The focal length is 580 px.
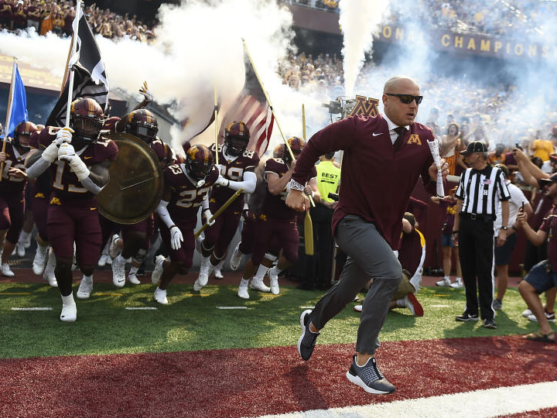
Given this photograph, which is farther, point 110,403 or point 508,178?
point 508,178

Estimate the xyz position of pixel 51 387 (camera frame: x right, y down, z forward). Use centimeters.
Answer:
(-134, 106, 351)

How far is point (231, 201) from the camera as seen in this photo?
7052mm

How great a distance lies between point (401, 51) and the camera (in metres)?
26.9

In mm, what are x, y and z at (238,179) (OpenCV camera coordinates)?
(-505, -379, 7436)

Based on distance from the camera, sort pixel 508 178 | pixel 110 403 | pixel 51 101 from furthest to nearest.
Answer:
pixel 51 101 > pixel 508 178 > pixel 110 403

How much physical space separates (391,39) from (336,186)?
64.6 ft

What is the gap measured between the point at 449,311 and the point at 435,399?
3.57 metres

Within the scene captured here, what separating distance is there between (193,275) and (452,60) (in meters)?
23.7

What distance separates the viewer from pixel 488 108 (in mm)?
24905

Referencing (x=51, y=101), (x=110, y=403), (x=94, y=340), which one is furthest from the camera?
(x=51, y=101)

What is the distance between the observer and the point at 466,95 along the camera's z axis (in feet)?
85.3

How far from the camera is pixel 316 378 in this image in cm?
400

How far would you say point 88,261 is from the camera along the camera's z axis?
5588mm

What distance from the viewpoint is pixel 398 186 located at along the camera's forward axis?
12.5 ft

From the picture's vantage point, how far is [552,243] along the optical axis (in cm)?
578

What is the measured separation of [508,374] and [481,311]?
1901 mm

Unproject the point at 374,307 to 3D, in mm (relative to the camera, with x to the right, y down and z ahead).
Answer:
(612, 626, 3674)

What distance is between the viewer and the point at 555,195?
594cm

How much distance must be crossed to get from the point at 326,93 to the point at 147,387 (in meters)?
17.1

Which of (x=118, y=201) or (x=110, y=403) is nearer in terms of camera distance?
(x=110, y=403)

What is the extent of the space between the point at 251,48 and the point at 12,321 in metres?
9.50

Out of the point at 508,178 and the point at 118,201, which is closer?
the point at 118,201
